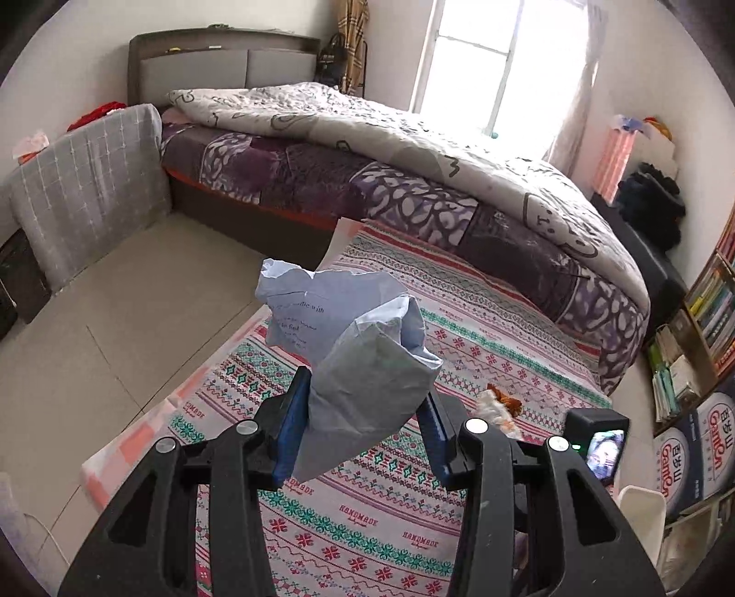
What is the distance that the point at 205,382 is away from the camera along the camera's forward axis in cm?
28.6

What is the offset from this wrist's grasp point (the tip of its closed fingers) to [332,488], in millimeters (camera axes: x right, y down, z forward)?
(-29, 149, 108)

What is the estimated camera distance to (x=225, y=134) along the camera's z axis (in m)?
0.748

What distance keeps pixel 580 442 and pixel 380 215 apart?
53.2 centimetres

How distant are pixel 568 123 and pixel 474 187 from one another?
1.991m

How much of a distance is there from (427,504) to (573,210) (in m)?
0.781

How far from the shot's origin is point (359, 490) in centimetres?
24.2

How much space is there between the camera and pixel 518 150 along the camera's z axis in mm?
1314

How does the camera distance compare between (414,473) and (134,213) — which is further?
(134,213)

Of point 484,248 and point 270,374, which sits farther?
point 484,248

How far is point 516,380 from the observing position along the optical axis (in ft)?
1.168

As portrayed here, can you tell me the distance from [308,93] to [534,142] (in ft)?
6.170

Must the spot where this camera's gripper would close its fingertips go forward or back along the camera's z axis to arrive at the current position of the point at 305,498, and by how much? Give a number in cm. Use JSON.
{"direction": "forward", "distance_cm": 9.5}

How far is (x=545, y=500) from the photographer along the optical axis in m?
0.049

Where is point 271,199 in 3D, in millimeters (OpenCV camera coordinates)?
(-235, -270, 674)

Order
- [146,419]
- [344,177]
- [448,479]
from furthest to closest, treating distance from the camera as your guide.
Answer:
[344,177], [146,419], [448,479]

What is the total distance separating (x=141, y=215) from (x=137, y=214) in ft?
0.068

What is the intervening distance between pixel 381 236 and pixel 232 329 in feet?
1.468

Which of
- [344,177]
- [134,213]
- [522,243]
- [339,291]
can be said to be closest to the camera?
[339,291]

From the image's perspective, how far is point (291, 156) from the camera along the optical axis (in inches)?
25.35

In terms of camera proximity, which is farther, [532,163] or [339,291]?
[532,163]

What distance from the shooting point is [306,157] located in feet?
2.092

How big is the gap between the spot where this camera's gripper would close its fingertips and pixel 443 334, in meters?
0.284

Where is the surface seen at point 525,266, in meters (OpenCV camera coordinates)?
(0.323, -0.075, 0.489)

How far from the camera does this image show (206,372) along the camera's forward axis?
0.299 metres

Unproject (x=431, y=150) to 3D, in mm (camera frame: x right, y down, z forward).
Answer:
(164, -363, 585)

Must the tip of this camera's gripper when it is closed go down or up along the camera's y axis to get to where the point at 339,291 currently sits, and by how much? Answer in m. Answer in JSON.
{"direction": "up", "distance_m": 0.040}
